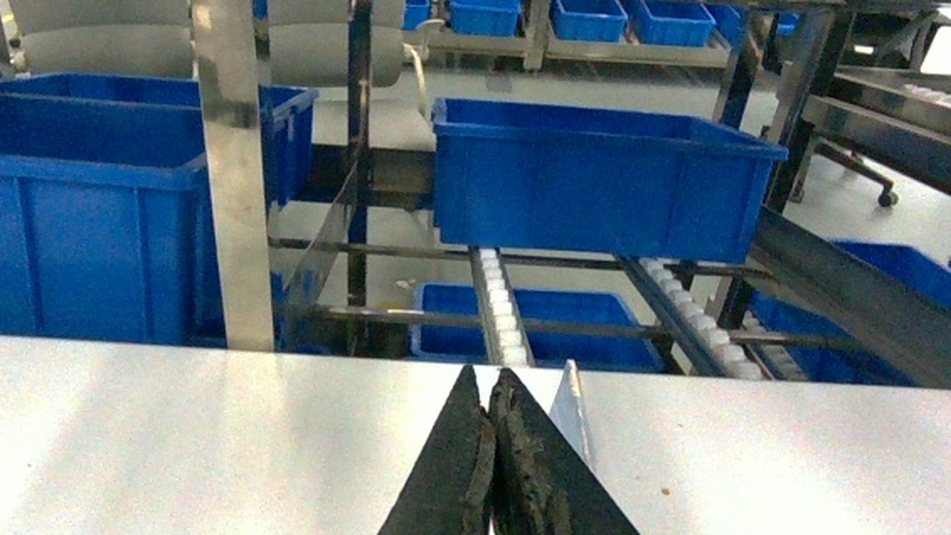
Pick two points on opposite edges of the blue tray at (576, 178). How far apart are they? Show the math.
True size ≈ 42.8 cm
Edges: (436, 170), (764, 191)
Size in pixels = √((764 − 436)² + (191 − 170)²) = 329 px
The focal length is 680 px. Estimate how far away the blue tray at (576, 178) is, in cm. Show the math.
Depth = focal length × true size / size in pixels = 680 × 42.8 / 329 = 88.5 cm
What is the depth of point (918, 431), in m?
0.487
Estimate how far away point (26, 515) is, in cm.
38.7
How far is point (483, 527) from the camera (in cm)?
7.9
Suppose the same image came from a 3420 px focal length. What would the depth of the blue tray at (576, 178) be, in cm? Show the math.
Depth = focal length × true size / size in pixels = 3420 × 42.8 / 329 = 444.9 cm
